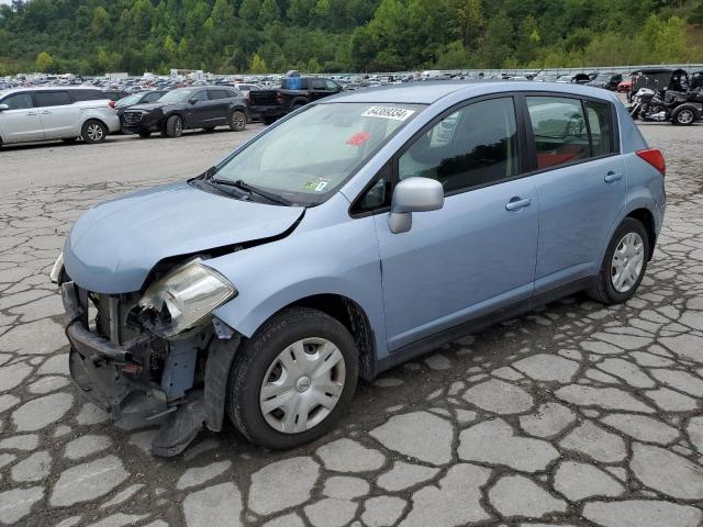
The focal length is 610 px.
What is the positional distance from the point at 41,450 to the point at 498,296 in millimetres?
2558

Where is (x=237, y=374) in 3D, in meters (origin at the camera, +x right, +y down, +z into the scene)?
(-0.49, 0.48, 2.63)

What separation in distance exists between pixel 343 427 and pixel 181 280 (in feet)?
3.68

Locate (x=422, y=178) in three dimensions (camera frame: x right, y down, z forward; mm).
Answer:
(338, -406, 2920)

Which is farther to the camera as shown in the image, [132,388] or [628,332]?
[628,332]

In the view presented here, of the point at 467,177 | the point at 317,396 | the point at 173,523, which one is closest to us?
the point at 173,523

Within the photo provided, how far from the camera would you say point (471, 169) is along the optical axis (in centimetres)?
346

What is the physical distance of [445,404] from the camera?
3.26 m

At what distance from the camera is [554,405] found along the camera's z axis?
3248 mm

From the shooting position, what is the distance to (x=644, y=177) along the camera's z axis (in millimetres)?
4398

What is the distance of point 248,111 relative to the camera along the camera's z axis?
20.5 m

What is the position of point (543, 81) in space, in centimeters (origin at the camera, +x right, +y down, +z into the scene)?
(128, -122, 409)

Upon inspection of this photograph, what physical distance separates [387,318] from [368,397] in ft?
1.74

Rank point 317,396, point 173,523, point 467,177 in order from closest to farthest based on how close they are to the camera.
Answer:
point 173,523
point 317,396
point 467,177

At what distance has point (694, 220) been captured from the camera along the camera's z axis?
7176mm

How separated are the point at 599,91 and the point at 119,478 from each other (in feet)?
13.0

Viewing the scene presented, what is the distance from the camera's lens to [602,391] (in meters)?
3.39

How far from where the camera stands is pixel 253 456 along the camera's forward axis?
2863 millimetres

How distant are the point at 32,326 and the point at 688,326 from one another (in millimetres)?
4616

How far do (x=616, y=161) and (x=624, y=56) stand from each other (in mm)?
85281

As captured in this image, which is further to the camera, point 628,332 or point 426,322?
point 628,332

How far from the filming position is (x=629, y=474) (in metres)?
2.68
